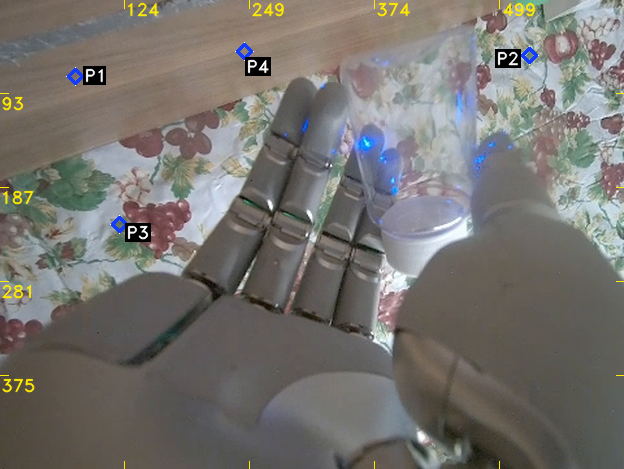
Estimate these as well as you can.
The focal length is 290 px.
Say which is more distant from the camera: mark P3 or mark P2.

Mark P2

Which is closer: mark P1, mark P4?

Mark P1

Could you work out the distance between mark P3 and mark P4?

About 305 mm

